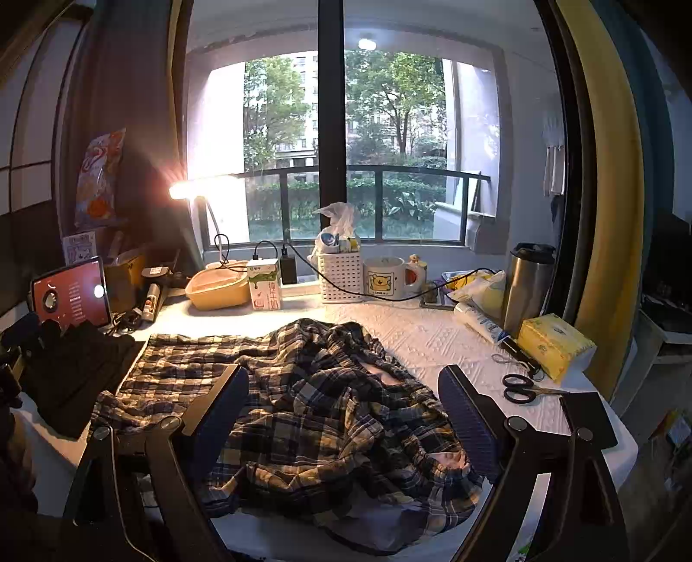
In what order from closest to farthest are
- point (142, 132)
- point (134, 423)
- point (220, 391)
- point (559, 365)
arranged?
point (220, 391), point (134, 423), point (559, 365), point (142, 132)

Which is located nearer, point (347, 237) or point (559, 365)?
point (559, 365)

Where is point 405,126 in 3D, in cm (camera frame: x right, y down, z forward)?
(60.5, -166.5, 216.6)

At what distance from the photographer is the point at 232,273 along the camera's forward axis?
58.8 cm

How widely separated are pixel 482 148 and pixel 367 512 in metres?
2.61

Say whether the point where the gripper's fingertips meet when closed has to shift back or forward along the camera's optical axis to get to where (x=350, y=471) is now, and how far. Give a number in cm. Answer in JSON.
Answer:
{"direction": "forward", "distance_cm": 4.7}

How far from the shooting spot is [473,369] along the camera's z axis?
1.164 ft

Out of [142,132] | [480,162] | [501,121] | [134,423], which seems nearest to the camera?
[134,423]

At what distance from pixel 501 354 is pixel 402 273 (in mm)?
287

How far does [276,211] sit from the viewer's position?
84.21 inches

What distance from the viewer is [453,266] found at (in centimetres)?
209.0

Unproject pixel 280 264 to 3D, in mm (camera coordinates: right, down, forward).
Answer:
(-151, -78, 622)

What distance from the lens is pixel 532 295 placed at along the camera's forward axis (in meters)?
0.37

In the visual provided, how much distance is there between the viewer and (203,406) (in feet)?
0.26

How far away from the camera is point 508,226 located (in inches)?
75.08

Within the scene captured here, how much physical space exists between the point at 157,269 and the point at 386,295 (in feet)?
1.80

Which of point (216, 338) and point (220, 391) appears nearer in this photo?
point (220, 391)

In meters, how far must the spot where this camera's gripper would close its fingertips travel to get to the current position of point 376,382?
0.16

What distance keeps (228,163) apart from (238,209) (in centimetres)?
42.8

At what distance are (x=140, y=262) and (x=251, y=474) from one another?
63.5 cm

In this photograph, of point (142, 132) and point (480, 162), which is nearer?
point (142, 132)

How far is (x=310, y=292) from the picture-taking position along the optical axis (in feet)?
2.11

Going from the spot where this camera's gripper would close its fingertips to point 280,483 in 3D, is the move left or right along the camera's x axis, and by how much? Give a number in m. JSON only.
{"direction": "left", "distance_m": 0.051}

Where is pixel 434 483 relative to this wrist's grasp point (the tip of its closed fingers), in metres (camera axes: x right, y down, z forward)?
(0.079, 0.127, 0.054)

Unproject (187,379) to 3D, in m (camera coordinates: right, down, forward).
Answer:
(-0.244, 0.128, 0.350)

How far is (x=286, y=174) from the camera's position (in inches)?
79.07

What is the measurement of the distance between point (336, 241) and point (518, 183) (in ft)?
6.55
